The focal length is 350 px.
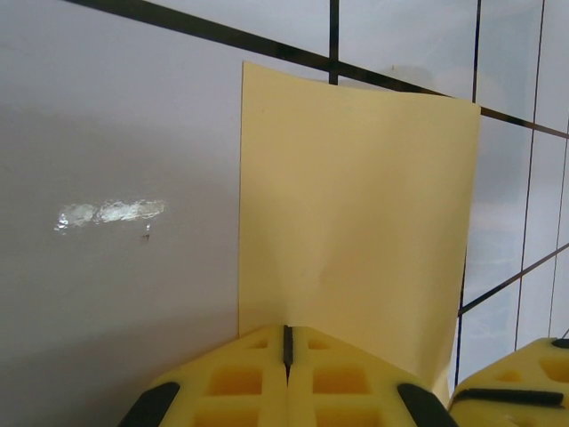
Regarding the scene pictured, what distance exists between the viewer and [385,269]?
0.408 feet

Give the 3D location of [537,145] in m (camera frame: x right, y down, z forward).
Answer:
(0.175, -0.048, 0.240)

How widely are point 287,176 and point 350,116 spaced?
30mm

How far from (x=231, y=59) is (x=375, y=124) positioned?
0.179ft

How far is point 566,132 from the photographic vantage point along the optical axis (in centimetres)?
29.3

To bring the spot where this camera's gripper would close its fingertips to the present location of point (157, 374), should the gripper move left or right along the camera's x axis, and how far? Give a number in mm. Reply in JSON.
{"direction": "left", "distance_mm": 28}

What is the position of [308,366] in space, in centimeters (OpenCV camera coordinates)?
(0.5, 3.0, 6.9)

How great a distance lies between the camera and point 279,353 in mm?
74

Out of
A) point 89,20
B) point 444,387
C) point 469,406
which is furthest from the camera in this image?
point 444,387

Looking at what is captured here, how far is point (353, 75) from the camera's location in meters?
0.11

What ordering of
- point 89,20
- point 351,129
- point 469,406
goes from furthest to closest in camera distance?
point 351,129 > point 469,406 > point 89,20

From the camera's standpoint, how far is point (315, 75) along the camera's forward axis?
3.75 inches

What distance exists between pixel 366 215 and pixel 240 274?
1.95 inches

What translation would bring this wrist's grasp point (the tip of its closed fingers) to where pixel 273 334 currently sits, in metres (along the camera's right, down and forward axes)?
(-0.004, -0.006, -0.009)

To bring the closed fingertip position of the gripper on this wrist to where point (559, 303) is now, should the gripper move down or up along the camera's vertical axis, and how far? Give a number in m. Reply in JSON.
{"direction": "down", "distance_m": 0.051}

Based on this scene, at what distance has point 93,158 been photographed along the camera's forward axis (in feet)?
0.20

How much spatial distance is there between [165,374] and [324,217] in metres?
0.06

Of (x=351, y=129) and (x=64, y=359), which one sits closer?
(x=64, y=359)

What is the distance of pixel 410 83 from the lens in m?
0.13

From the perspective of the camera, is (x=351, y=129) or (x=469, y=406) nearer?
(x=469, y=406)

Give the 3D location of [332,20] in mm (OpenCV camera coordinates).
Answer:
(14, -55, 98)

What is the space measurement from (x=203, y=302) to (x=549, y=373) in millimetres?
90

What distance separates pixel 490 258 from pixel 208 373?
0.609 ft

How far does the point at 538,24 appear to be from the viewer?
21.6 centimetres

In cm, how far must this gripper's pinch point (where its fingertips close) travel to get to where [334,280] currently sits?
2.4

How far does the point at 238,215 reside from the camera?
8.3 centimetres
